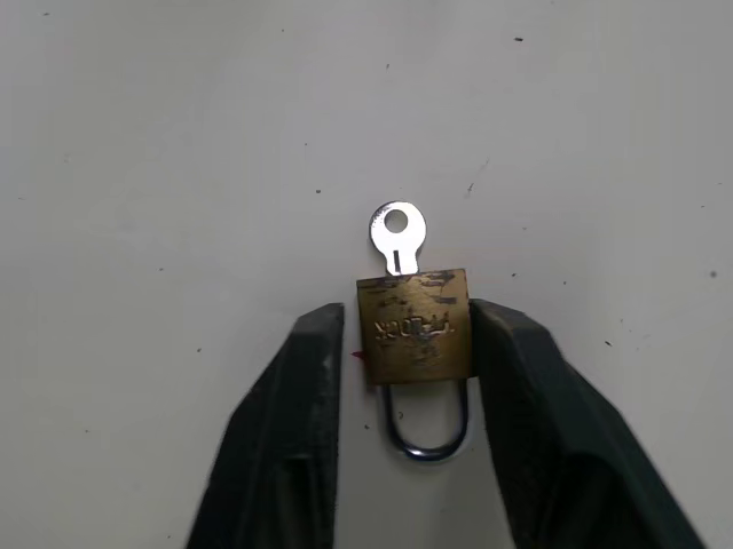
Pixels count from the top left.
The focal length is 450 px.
The spot at pixel [251, 411] is at a depth of 6.8 centimeters.
Measured point to point, the brass padlock at [416, 326] and the spot at pixel [505, 479] are 3.3 centimeters apart.
The 3D distance between the spot at pixel [166, 358] and the spot at pixel [219, 82] comes to 6.7 centimeters.
The camera is separated from the brass padlock at [416, 326] by 9.6 centimeters.
The distance between the lens and the spot at pixel [219, 82] is 10.9 centimeters.
From the camera's viewpoint, the closer of the spot at pixel [166, 358] and the spot at pixel [505, 479] is the spot at pixel [505, 479].
The camera depth at the spot at pixel [533, 87] is 10.9 centimeters.
The range from the camera to the spot at pixel [489, 145] is 10.8 centimeters.
